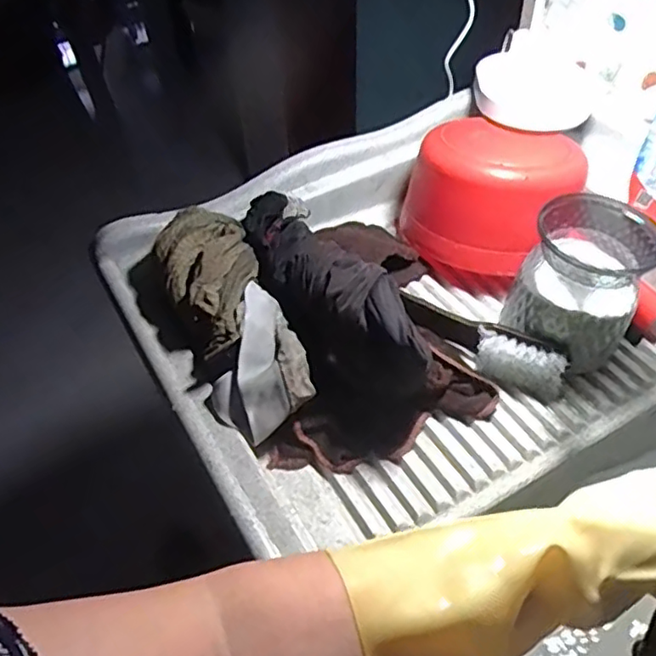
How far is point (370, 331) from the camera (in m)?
0.491
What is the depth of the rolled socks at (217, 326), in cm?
52.0
